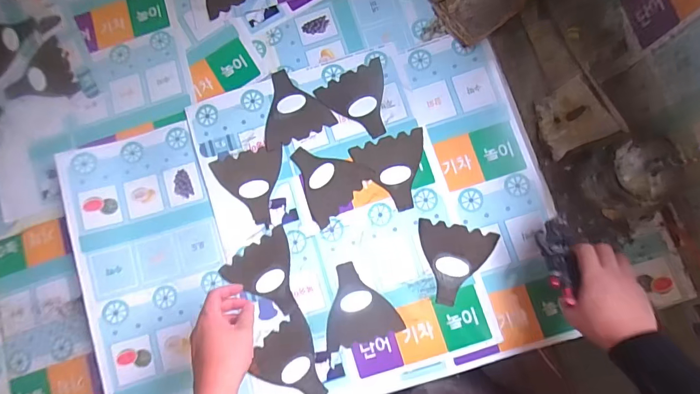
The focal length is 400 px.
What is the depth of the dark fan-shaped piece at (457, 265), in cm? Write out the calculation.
Opposite edges: (444, 222), (444, 305)
True span ≈ 12.7 cm
Span in the image = 305 - 222 = 83 px
Depth = focal length · true span / span in the image = 400 · 12.7 / 83 = 61.2 cm
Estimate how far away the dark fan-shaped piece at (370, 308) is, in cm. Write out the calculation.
Opposite edges: (350, 261), (350, 347)
True span ≈ 13.2 cm
Span in the image = 347 - 261 = 86 px
Depth = focal length · true span / span in the image = 400 · 13.2 / 86 = 61.4 cm
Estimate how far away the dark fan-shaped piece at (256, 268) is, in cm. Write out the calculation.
Opposite edges: (280, 225), (281, 309)
True span ≈ 13.4 cm
Span in the image = √((281 - 280)² + (309 - 225)²) = 84 px
Depth = focal length · true span / span in the image = 400 · 13.4 / 84 = 63.8 cm
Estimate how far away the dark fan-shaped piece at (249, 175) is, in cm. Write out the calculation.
Opposite edges: (265, 147), (265, 226)
True span ≈ 13.0 cm
Span in the image = 226 - 147 = 79 px
Depth = focal length · true span / span in the image = 400 · 13.0 / 79 = 65.8 cm
